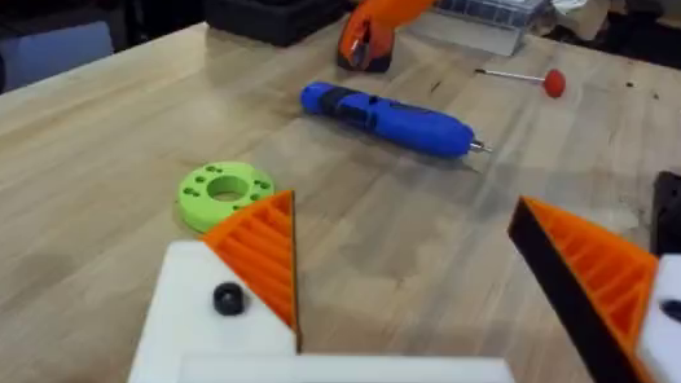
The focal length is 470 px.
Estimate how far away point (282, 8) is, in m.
0.721
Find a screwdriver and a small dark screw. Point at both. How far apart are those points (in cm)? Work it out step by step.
Screwdriver: at (421, 128), depth ≈ 50.6 cm
Small dark screw: at (228, 295), depth ≈ 13.1 cm
Gap across the image ≈ 18.2 cm
Depth gap = 50.6 - 13.1 = 37.5 cm
Straight-line distance = √(gap across the image² + depth gap²) = √(18.2² + 37.5²) = 41.7 cm
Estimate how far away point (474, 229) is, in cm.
43.3
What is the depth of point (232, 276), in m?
0.142
